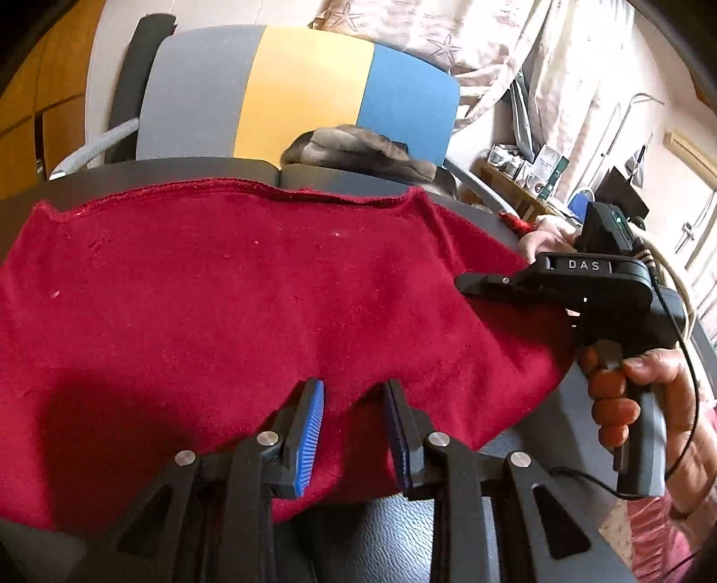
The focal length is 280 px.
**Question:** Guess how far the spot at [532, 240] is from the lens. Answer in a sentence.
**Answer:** That's 0.366 m.

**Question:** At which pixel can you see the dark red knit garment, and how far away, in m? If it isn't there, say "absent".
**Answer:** [251, 296], 0.156 m

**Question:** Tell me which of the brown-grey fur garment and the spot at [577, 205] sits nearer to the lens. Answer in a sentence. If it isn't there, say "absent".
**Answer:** The nearer one is the brown-grey fur garment.

